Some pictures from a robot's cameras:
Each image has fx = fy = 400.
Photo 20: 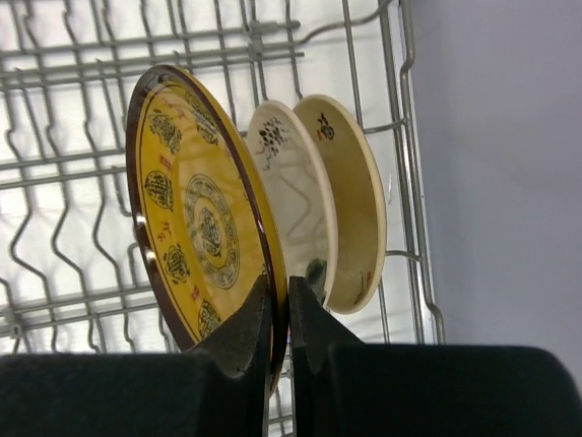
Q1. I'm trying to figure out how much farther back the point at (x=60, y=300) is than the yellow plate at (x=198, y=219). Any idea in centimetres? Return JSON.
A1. {"result_cm": 12.8}

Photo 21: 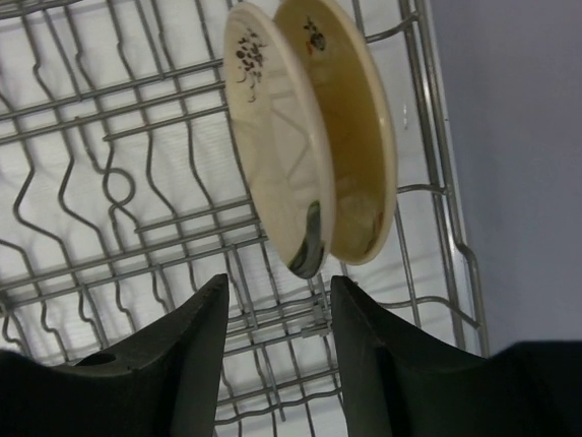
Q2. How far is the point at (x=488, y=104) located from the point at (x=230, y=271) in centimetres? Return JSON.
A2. {"result_cm": 22.5}

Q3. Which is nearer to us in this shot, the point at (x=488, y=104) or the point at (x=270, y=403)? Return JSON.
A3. {"result": "point at (x=488, y=104)"}

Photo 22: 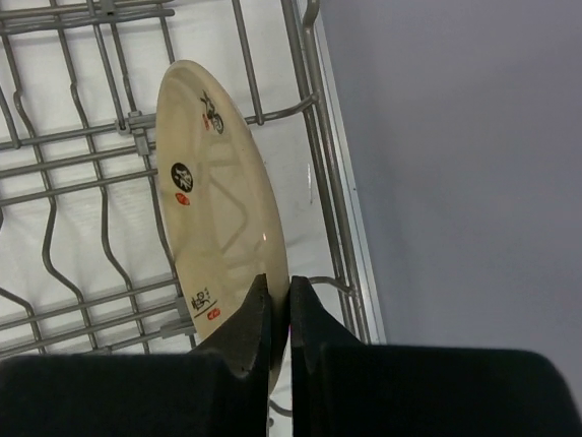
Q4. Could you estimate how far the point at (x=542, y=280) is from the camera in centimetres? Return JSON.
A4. {"result_cm": 18.3}

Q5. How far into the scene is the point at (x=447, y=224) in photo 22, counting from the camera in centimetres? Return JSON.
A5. {"result_cm": 23.4}

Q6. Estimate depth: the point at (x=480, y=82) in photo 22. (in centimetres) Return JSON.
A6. {"result_cm": 18.7}

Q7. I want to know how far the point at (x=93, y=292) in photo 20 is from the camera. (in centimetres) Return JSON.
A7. {"result_cm": 32.9}

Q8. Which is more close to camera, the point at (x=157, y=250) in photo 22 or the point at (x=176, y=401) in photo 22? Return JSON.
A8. {"result": "point at (x=176, y=401) in photo 22"}

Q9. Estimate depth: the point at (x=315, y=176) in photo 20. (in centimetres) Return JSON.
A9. {"result_cm": 21.6}

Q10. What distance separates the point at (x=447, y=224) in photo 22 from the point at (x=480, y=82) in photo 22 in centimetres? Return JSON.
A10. {"result_cm": 8.1}

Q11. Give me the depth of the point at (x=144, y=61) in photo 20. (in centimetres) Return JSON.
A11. {"result_cm": 32.1}

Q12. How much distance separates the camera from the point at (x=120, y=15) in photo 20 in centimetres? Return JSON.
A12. {"result_cm": 31.6}

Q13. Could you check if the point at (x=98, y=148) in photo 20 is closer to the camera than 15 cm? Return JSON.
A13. {"result": false}

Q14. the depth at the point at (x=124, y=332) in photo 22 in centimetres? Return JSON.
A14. {"result_cm": 25.0}

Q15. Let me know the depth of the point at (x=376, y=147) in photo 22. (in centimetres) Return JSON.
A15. {"result_cm": 27.7}

